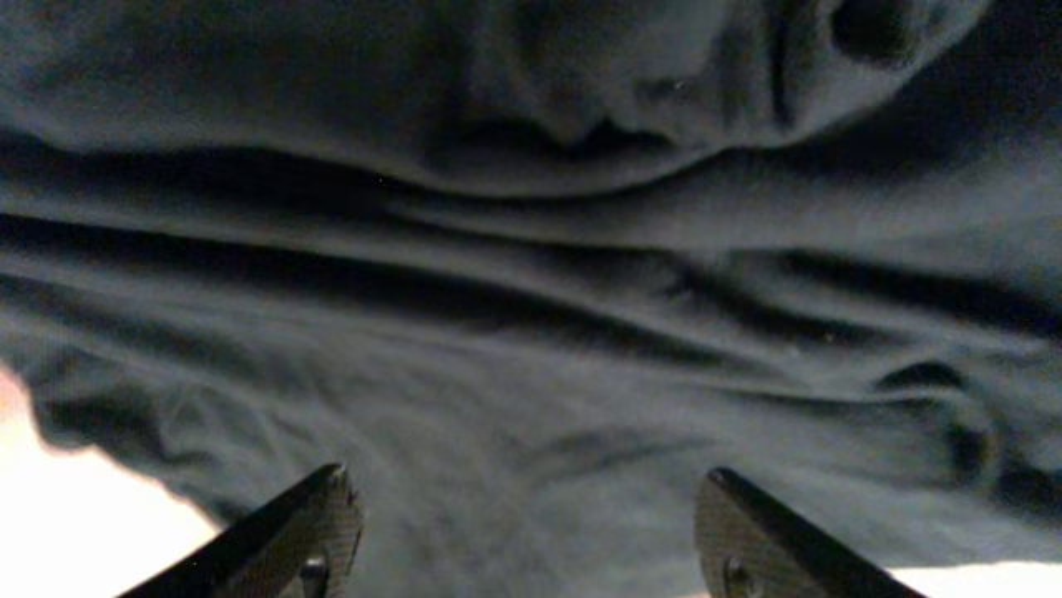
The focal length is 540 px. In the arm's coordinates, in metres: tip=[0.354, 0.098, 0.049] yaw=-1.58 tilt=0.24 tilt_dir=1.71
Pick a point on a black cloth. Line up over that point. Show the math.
Black cloth: pixel (540, 254)
Going straight down, the gripper lands at: (578, 335)
Error right in the picture ≈ -0.011 m
Error up in the picture ≈ 0.022 m
Picture right, in the arm's axes = (cos(yaw), sin(yaw)) = (cos(-1.58), sin(-1.58)) = (-0.009, -1.000)
Picture up, in the arm's axes = (-sin(yaw), cos(yaw)) = (1.000, -0.009)
Move = error right * picture right + error up * picture up = -0.011 * (-0.009, -1.000) + 0.022 * (1.000, -0.009) = (0.022, 0.011) m
New position = tip + move = (0.354, 0.098) + (0.022, 0.011) = (0.376, 0.109) m
Distance to move = sqrt(0.022^2 + 0.011^2) = 0.025 m
Lined up before the move (within 0.02 m)? 0.025 >= 0.02, so no
